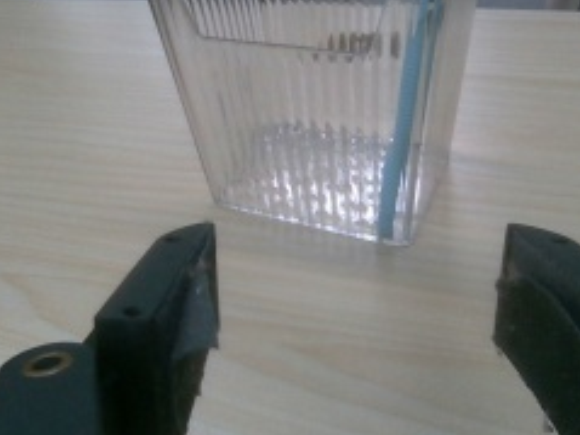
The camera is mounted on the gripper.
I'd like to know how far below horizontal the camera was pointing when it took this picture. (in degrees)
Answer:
41
